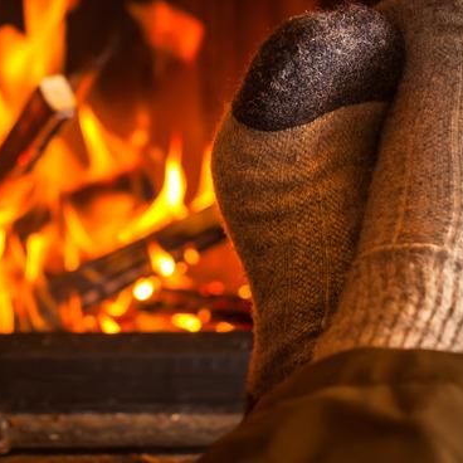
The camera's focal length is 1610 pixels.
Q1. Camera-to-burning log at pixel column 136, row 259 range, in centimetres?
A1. The camera is 123.4 cm from the burning log at pixel column 136, row 259.

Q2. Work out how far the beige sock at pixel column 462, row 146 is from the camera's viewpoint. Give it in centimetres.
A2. 85.6 cm, roughly.

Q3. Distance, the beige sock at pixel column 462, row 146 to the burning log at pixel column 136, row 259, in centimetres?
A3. They're about 42.4 cm apart.

